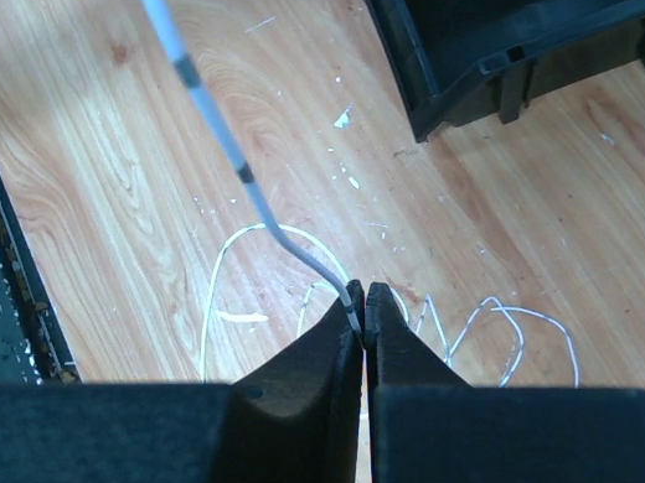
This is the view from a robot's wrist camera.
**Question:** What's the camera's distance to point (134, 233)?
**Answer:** About 36.5 centimetres from the camera.

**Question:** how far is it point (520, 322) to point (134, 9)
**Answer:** About 34.1 centimetres apart.

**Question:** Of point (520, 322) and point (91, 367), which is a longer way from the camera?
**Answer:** My answer is point (91, 367).

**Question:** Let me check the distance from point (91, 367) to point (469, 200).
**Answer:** Approximately 25.8 centimetres.

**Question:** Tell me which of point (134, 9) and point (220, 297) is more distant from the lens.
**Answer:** I'd go with point (134, 9).

